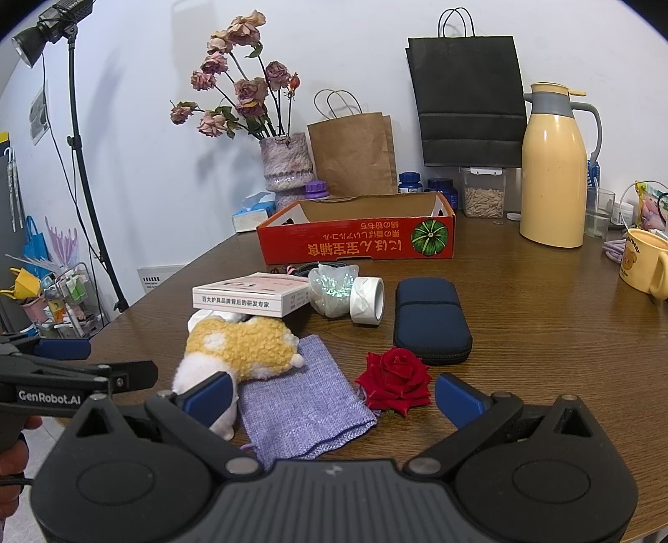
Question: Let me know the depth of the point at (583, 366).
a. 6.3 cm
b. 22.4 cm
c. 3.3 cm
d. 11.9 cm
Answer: b

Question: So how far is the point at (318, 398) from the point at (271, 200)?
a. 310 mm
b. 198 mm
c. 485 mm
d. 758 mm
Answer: d

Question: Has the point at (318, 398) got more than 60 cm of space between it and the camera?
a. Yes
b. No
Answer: b

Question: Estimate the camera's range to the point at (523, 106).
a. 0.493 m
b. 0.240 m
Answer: a

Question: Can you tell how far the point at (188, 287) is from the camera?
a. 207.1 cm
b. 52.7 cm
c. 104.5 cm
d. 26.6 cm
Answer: b

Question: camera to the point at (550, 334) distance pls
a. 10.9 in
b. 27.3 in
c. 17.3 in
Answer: a

